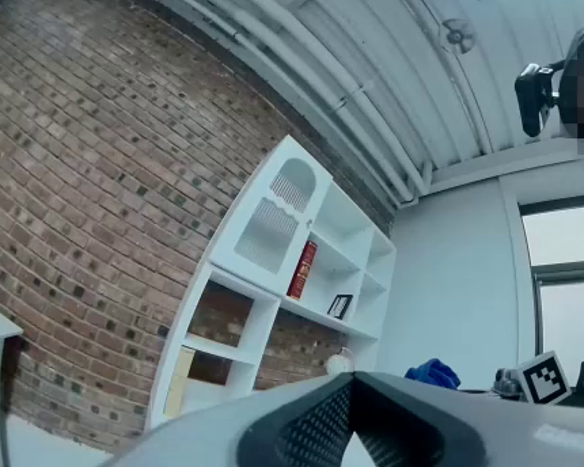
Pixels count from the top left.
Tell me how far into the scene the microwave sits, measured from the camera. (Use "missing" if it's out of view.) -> missing
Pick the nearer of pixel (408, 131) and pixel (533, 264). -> pixel (533, 264)
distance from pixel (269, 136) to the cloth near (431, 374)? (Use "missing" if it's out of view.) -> 142 centimetres
